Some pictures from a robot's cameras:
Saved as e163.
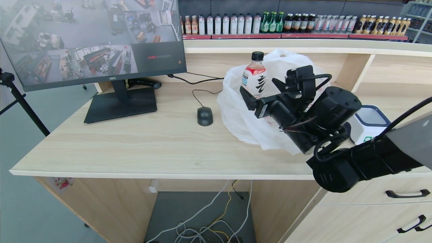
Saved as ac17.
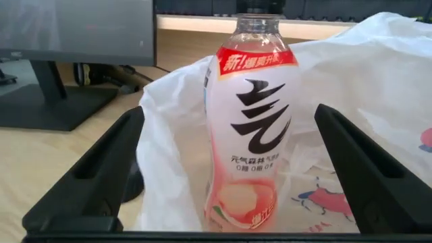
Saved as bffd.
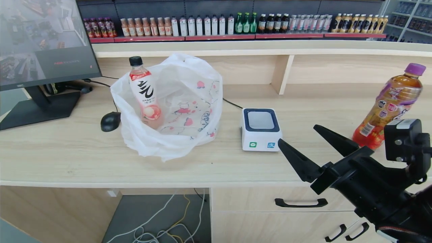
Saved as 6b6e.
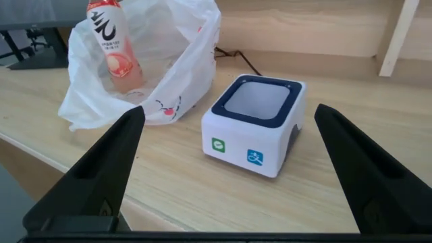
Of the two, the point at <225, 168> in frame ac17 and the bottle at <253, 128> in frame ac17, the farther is the point at <225, 168> in frame ac17.
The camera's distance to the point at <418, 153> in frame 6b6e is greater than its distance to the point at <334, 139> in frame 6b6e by 0.16 meters.
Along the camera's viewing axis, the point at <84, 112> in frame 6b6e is 0.35 meters out.
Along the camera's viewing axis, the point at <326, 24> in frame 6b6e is 0.50 meters out.
